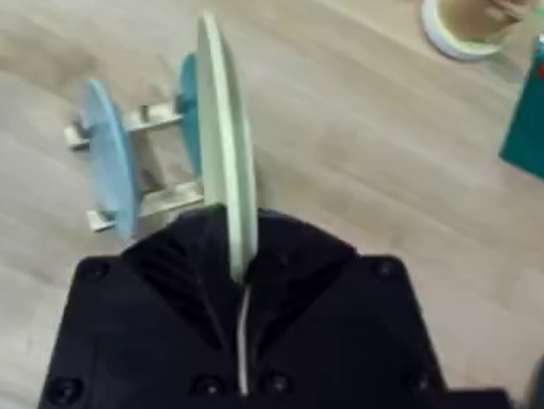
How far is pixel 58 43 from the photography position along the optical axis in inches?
18.34

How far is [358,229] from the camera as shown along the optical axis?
50.4cm

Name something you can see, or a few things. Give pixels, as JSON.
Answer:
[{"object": "cream-yellow plate", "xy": [227, 141]}]

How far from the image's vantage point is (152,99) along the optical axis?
1.568 ft

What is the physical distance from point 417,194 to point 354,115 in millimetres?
87

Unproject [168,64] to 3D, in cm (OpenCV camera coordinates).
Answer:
(-8.8, -11.8, 48.4)

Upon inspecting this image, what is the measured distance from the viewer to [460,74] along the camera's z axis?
0.541 m

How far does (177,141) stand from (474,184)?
0.265m

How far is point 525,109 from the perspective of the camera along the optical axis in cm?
54.8

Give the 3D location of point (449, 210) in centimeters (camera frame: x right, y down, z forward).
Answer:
(15.5, 0.4, 52.3)

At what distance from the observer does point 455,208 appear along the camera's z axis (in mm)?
525

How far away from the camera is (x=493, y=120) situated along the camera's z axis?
21.38 inches

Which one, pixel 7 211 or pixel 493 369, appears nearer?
pixel 7 211

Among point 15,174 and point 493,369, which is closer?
point 15,174

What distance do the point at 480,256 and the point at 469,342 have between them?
0.245 ft

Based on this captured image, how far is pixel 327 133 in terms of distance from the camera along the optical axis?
507mm
